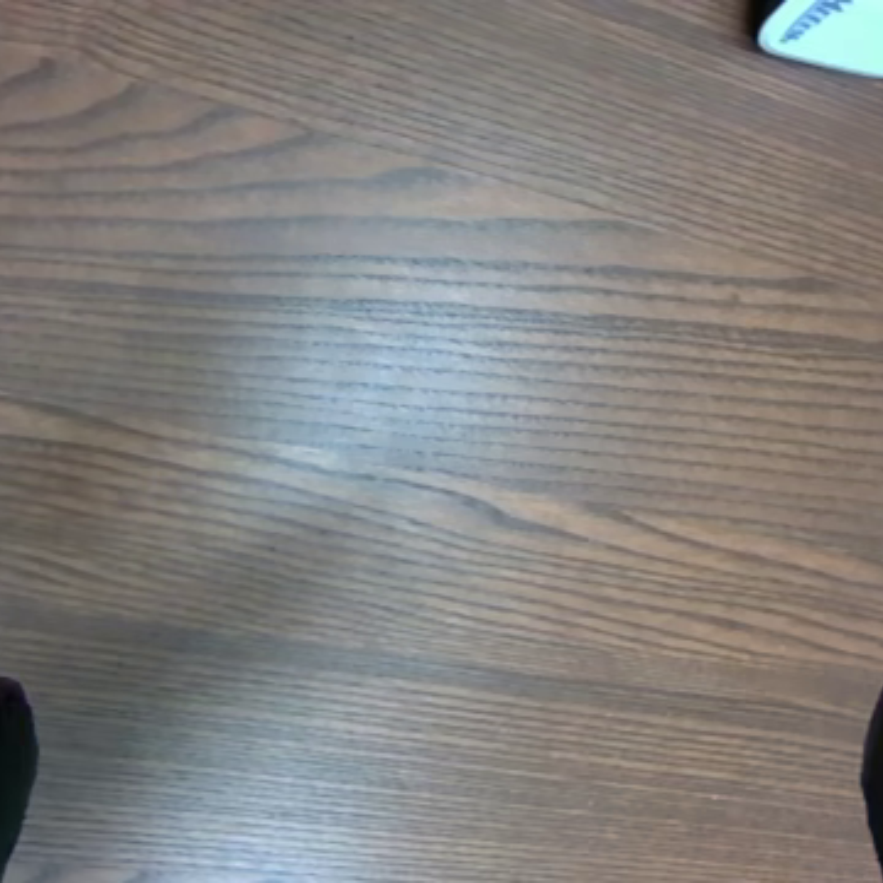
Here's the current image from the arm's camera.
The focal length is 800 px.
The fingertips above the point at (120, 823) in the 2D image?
Yes.
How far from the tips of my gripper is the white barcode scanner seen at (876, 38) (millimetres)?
360 mm away.
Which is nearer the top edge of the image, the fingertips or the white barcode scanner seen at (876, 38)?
The white barcode scanner seen at (876, 38) is nearer the top of the image than the fingertips.
